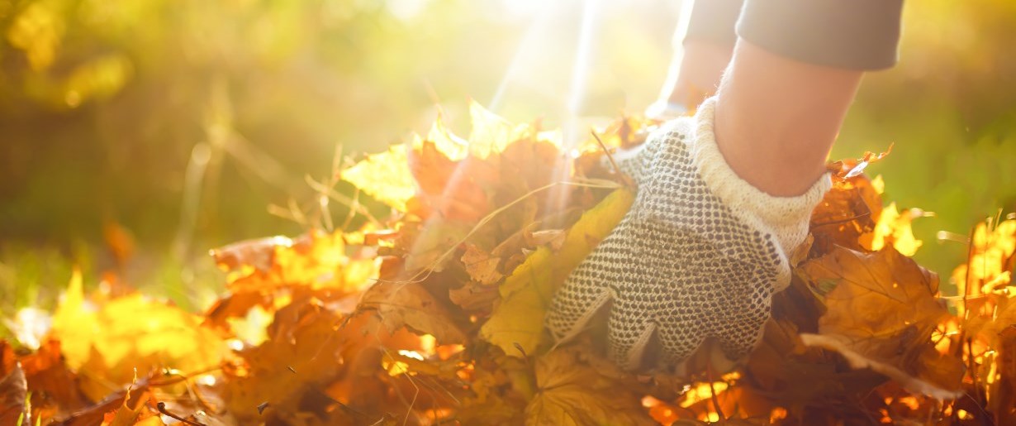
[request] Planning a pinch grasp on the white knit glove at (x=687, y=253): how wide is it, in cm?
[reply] 12.8
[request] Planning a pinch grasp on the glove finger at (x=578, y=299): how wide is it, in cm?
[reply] 2.6
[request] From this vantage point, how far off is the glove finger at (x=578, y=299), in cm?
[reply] 52.5
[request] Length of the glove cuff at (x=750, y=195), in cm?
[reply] 8.9
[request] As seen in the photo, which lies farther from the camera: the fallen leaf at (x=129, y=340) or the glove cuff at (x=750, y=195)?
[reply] fallen leaf
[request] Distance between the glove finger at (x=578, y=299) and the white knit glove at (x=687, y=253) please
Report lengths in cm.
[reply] 7.2
